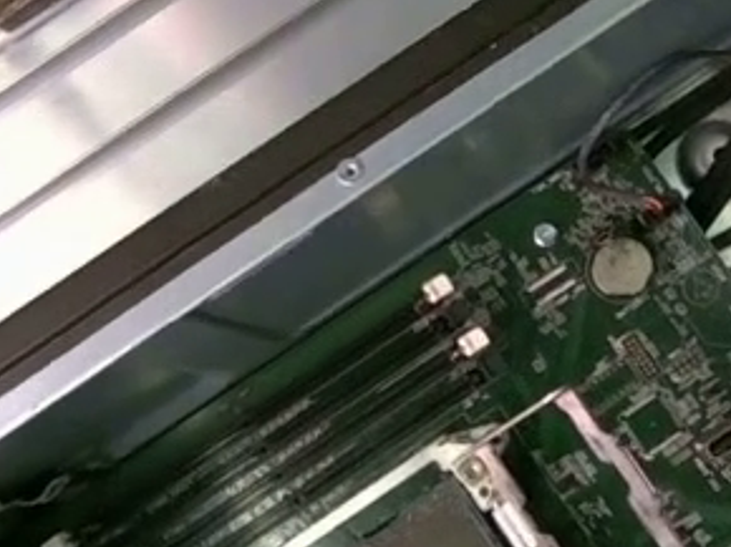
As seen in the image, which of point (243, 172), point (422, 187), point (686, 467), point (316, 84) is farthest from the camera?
point (316, 84)

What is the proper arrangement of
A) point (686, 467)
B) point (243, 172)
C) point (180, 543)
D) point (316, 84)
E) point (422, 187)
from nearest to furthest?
point (243, 172), point (422, 187), point (686, 467), point (180, 543), point (316, 84)

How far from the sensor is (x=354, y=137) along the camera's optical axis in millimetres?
191

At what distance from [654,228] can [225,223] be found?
0.18m

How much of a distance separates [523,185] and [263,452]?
124 millimetres

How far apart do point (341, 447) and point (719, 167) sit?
6.31 inches

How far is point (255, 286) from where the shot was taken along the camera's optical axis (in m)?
0.26

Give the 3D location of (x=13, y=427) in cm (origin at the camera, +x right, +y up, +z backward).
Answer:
(-6.5, -2.9, -19.6)

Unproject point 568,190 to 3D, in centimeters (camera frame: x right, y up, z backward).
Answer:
(6.9, 2.8, -33.2)

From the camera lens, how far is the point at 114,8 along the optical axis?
0.40 m

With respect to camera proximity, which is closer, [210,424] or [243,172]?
[243,172]

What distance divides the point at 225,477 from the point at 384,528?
56 millimetres

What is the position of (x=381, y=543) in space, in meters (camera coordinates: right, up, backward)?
(0.006, -0.088, -0.325)

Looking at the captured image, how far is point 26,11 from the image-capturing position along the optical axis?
1.293 ft

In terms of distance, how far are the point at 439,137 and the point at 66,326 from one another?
0.08 metres

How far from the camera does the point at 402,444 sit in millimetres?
330

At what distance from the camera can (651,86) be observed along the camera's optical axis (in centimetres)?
31.2

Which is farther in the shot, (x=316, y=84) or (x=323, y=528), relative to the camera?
(x=316, y=84)

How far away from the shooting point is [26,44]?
0.40m

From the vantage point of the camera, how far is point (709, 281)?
0.32m

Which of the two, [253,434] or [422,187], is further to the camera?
[253,434]

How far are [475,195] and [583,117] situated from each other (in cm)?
4.1

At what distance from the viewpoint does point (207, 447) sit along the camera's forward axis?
13.36 inches
